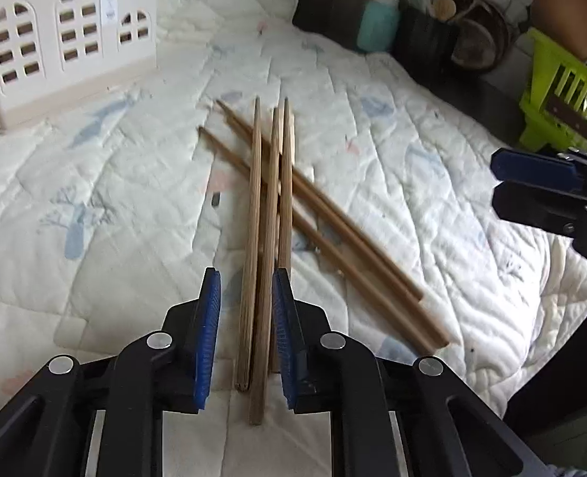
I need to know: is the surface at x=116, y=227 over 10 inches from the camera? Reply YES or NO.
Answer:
NO
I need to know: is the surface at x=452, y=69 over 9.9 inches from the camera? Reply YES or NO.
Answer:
YES
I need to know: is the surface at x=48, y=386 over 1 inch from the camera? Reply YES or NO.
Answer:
YES
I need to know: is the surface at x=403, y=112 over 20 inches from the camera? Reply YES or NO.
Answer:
NO
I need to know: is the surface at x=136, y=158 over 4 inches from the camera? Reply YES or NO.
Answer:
YES
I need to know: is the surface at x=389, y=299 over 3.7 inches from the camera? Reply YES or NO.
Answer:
YES
